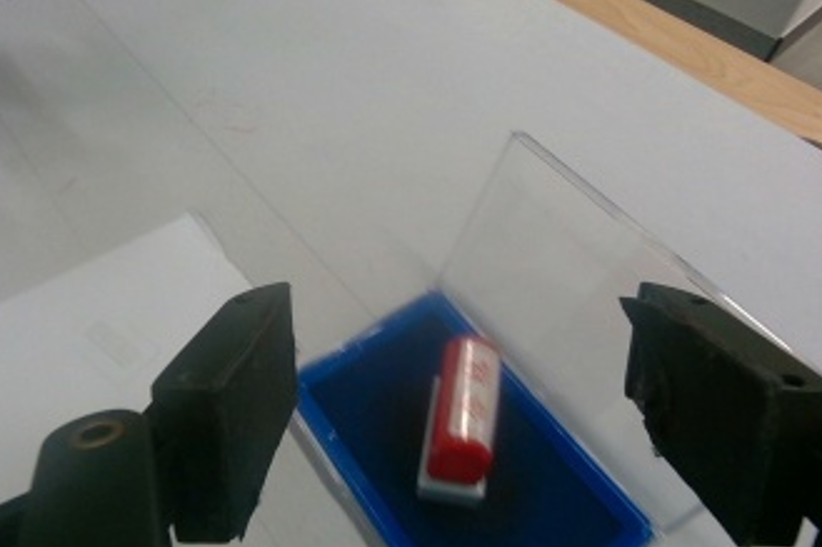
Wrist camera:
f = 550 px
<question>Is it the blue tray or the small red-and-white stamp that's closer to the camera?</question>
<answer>The small red-and-white stamp.</answer>
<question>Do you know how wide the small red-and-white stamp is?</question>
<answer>~2.2 cm.</answer>
